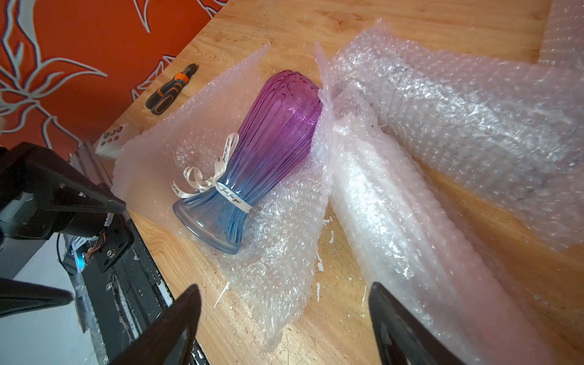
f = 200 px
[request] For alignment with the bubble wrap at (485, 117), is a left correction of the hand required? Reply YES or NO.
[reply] NO
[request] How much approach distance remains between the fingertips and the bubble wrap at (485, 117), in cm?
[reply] 11.1 centimeters
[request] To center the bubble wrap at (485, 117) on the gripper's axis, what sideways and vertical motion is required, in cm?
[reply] right: 16.4 centimeters / up: 5.5 centimeters
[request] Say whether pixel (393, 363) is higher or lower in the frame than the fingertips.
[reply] lower
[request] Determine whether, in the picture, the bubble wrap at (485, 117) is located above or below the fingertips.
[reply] above
